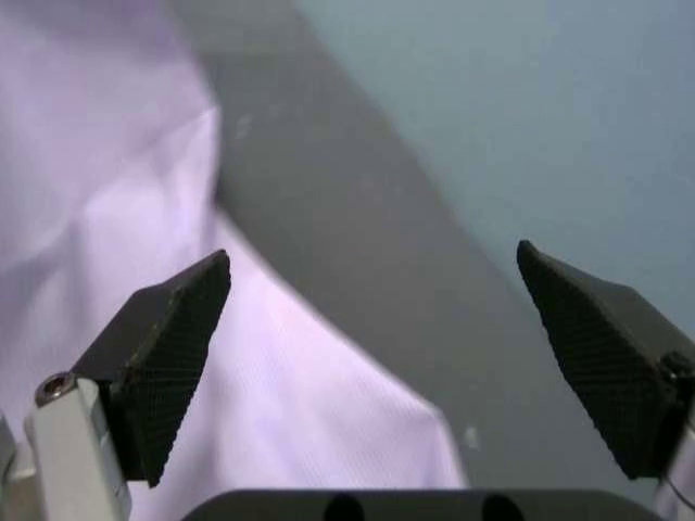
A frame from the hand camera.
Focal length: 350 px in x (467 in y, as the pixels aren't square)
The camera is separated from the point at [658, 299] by 15.3 inches.
